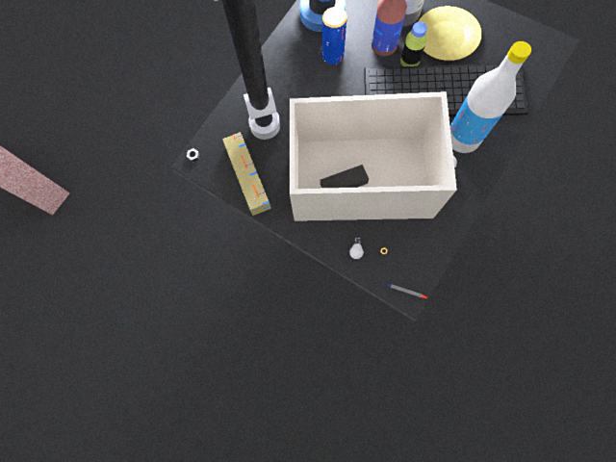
Q1. Give the depth of pixel (x=415, y=82) relative to the camera. (Unit: centimeters)
A1. 105.7 centimeters

Q2. Give the depth of the bottle located at (x=414, y=45) relative to the camera. (Unit: centimeters)
A2. 100.8 centimeters

Q3. Give the depth of the plate located at (x=450, y=33) relative to the camera. (Unit: centimeters)
A3. 110.2 centimeters

